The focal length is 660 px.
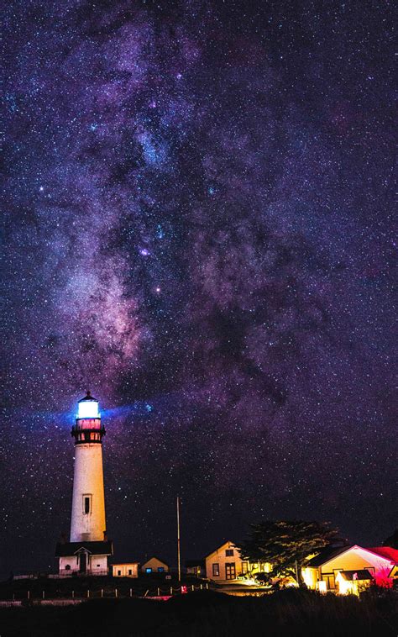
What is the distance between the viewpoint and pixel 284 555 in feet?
177

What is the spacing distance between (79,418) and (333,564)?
2979 cm

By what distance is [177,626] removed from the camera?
62.0ft

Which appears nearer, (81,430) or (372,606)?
(372,606)

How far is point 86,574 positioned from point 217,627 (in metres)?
51.1

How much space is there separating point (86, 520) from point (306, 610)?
5382 centimetres

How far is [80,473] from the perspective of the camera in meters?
66.1

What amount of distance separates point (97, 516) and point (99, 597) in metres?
17.5

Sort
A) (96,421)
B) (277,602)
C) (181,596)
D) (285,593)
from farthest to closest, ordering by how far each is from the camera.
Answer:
(96,421) → (181,596) → (285,593) → (277,602)

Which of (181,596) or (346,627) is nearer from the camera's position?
(346,627)

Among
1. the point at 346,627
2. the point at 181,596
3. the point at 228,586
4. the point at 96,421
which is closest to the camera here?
the point at 346,627

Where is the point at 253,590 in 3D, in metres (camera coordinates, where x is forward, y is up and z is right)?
(49.78, -20.34, 4.12)

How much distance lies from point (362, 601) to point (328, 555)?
39576 mm

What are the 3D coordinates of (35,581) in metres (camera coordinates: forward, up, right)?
(59.16, -23.35, -14.53)

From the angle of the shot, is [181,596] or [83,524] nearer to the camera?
[181,596]

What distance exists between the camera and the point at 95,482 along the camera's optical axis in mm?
65750

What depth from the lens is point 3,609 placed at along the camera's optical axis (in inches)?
1607

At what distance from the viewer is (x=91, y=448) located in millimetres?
66625

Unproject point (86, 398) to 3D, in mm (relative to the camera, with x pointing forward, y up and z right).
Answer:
(68625, -8278, -11659)

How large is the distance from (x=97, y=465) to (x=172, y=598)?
36200 mm

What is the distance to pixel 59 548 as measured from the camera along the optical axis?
62.8 metres

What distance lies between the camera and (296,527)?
55.7m

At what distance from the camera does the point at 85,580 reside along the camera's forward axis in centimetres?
5912
